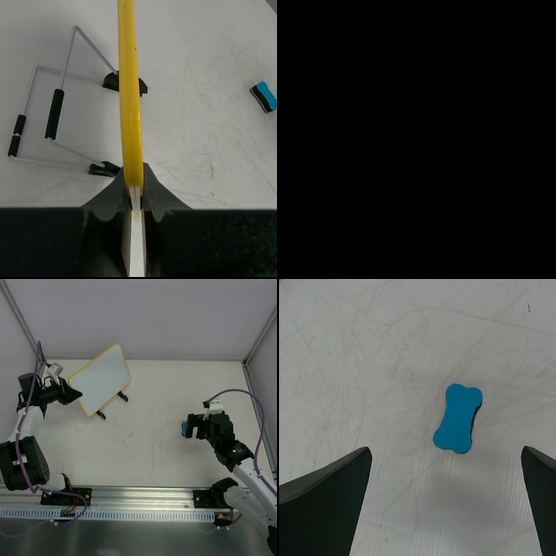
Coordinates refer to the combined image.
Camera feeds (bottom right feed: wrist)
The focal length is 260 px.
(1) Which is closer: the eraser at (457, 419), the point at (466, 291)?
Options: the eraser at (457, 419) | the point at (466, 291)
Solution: the eraser at (457, 419)
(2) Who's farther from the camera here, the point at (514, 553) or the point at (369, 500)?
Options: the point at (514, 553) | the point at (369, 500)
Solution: the point at (369, 500)
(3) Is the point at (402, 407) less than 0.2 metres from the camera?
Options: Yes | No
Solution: No
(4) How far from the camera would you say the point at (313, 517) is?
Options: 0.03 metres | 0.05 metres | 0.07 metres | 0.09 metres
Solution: 0.09 metres
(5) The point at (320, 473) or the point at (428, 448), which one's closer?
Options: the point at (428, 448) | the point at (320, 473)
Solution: the point at (320, 473)
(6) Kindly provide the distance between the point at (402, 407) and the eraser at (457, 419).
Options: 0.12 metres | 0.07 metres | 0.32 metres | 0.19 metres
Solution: 0.07 metres
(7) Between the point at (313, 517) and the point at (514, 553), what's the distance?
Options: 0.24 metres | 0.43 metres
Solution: 0.24 metres
